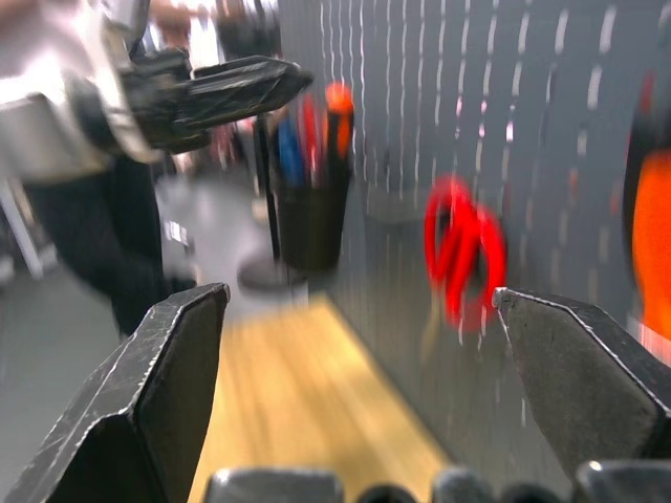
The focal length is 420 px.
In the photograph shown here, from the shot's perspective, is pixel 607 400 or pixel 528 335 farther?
pixel 528 335

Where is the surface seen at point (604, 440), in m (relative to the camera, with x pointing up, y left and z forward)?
(-0.031, -0.045, 0.067)

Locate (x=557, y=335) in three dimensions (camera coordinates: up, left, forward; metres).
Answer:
(-0.017, -0.045, 0.081)

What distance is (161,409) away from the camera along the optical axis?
0.06 m

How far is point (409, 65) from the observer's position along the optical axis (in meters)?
0.32

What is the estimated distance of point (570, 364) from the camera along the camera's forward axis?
7.6 cm

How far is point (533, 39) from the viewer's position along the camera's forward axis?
216mm

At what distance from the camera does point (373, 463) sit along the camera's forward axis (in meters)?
0.40

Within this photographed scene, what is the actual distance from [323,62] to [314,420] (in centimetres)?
40.5

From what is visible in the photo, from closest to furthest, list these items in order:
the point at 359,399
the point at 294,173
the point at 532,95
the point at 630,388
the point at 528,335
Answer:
the point at 630,388
the point at 528,335
the point at 532,95
the point at 294,173
the point at 359,399

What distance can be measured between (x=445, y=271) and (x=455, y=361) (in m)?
0.10

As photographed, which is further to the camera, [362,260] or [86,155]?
[362,260]

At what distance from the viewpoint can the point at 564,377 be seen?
0.08 meters

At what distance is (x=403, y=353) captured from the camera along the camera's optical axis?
1.507ft

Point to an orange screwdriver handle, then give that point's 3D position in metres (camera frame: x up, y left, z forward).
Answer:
(339, 104), at (0.122, -0.007, 0.341)

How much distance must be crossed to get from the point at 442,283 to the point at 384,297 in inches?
6.89

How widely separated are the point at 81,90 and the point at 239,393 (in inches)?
14.41

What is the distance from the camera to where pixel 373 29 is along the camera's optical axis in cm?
36.1
